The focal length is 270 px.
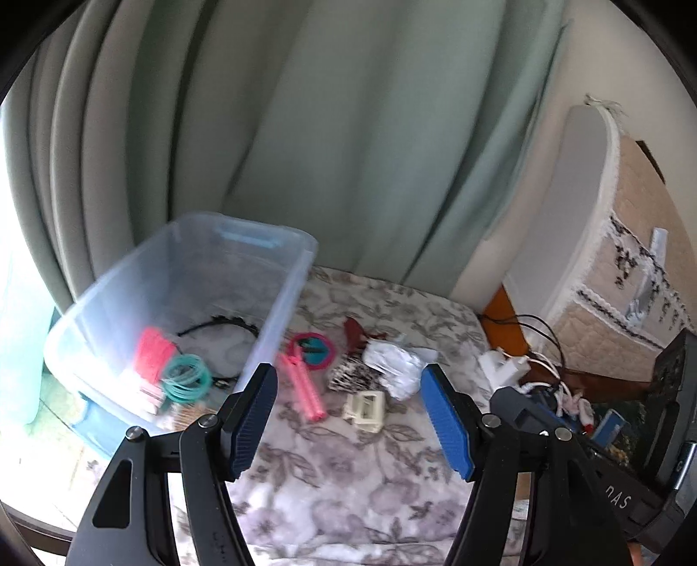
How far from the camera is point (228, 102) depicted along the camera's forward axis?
0.312 meters

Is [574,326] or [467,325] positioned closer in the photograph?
[574,326]

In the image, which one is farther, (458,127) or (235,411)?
(458,127)

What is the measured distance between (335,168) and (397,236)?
0.175 m

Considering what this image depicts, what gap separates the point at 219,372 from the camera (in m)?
0.330

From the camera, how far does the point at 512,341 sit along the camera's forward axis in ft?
1.476

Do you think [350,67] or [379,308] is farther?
[379,308]

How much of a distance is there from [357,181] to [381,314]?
0.248m

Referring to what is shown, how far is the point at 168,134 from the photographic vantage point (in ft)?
0.932

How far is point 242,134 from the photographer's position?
37.0cm

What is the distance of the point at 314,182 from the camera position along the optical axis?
1.382 feet

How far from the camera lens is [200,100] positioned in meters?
0.290

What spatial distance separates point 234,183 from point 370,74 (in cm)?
31.0

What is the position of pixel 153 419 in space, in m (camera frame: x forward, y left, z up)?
(0.235, 0.233, -0.146)

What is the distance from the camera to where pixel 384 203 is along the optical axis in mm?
452

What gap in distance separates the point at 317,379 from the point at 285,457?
12.5 cm

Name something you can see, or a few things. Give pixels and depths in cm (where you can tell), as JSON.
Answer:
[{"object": "floral cloth", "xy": [348, 479], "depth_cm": 26.1}, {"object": "upright mattress", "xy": [631, 261]}, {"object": "round pink-rimmed mirror", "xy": [316, 348]}, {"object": "black headband", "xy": [226, 320], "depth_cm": 39.8}, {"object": "pink pack", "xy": [150, 358], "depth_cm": 23.5}, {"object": "pink comb", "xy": [302, 388], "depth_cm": 32.9}]

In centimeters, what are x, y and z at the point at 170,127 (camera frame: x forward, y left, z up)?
(27.9, 26.9, 25.9)
